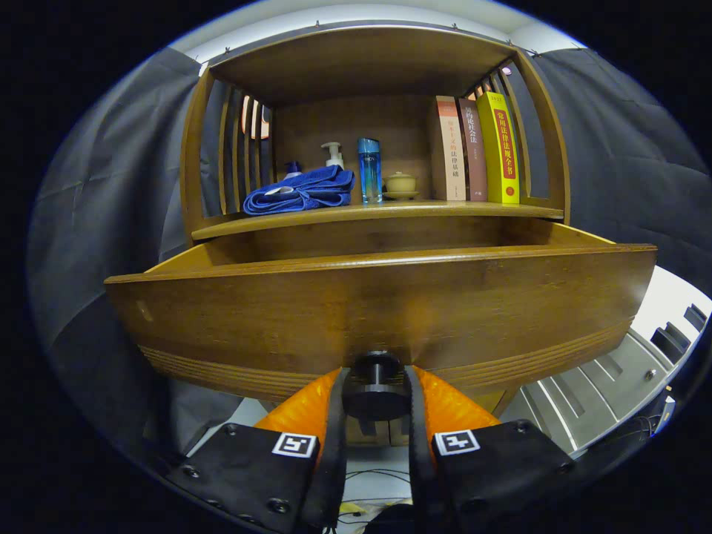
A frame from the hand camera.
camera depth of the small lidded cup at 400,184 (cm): 52
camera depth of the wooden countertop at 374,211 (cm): 28
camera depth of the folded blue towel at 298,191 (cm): 37
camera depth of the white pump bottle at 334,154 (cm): 56
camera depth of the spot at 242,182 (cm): 46
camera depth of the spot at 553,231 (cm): 25
